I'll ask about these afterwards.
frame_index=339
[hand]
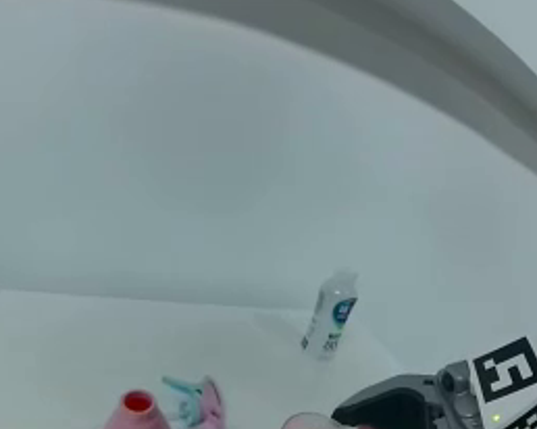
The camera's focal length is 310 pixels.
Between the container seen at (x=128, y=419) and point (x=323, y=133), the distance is 63.4 cm.
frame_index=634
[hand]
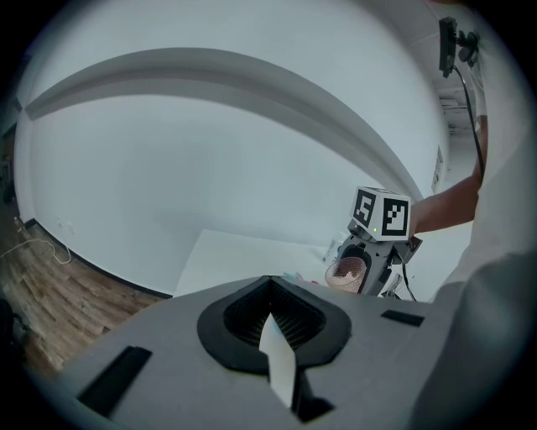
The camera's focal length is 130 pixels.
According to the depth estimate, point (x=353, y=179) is 69.8 cm from the camera.
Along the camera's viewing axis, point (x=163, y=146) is 43.5 cm out.
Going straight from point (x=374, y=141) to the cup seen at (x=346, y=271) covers 76.3 cm.
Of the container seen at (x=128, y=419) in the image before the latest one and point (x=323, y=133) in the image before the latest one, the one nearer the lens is the container seen at (x=128, y=419) in the image before the latest one.
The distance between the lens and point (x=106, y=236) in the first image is 58.0 cm.
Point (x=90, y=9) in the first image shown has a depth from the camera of 49.6 cm.
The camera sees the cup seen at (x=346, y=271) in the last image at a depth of 21.0 cm.
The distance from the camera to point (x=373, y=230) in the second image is 14.1 cm.
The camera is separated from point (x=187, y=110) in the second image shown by 40.9 cm.
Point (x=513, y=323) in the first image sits 112.4 cm from the camera.
